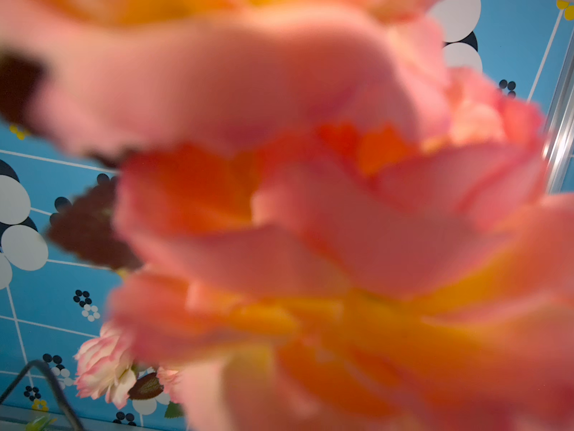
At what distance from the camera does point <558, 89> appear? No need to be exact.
339 mm

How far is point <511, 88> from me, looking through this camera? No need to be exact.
363 mm

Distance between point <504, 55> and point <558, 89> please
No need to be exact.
106 mm

